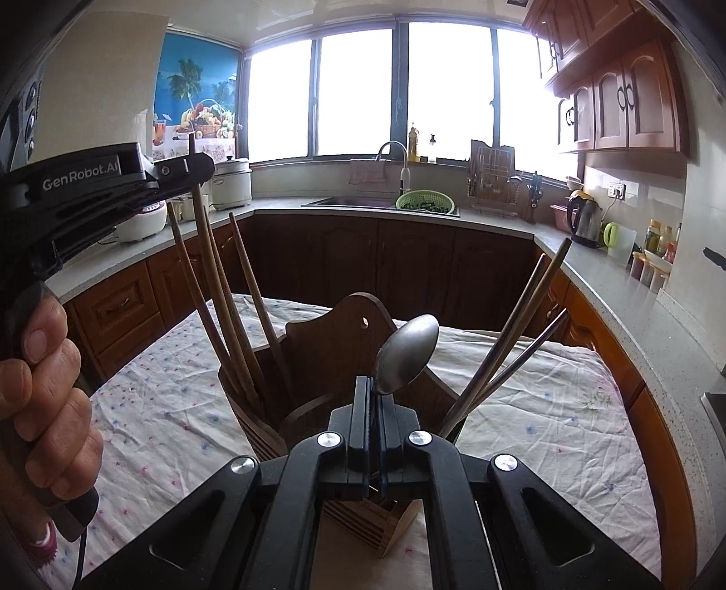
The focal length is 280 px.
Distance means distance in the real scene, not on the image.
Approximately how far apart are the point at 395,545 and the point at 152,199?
0.30 metres

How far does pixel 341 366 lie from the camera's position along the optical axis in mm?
179

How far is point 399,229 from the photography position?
4.056 feet

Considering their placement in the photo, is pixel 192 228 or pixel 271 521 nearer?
pixel 271 521

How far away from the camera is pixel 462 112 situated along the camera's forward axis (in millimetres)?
1472

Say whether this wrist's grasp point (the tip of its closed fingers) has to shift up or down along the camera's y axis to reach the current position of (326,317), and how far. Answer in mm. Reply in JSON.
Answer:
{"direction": "up", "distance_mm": 33}

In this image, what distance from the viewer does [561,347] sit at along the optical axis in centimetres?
40.2

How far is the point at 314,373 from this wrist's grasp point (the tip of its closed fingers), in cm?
7.8

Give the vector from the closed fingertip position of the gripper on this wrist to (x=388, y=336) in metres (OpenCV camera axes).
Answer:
(0.009, -0.023, 0.023)

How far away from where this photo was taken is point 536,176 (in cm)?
118.7

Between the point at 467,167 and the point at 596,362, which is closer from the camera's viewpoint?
the point at 596,362

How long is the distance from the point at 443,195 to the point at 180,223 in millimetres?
1409

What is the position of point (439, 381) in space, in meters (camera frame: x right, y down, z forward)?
(0.038, 0.038, 0.145)

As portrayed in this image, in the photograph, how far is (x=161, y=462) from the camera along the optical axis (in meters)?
0.21

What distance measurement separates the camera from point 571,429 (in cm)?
26.1

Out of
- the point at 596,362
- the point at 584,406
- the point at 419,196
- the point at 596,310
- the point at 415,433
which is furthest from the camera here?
the point at 419,196

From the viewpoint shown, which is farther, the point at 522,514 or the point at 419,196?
the point at 419,196

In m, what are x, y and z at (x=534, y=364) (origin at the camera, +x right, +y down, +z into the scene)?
(0.255, 0.081, 0.371)

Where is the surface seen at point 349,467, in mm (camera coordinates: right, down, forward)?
(-6, 46, 73)

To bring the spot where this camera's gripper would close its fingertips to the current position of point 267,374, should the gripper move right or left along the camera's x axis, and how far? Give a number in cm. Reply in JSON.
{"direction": "left", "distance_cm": 7.5}

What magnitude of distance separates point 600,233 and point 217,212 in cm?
205.5

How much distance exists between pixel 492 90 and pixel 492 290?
1441 mm

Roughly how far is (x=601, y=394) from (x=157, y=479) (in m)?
0.59

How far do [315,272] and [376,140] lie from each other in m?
1.11

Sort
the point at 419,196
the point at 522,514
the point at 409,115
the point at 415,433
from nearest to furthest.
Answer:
the point at 522,514, the point at 415,433, the point at 419,196, the point at 409,115

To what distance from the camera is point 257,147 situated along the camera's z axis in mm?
1970

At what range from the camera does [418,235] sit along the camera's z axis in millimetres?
1222
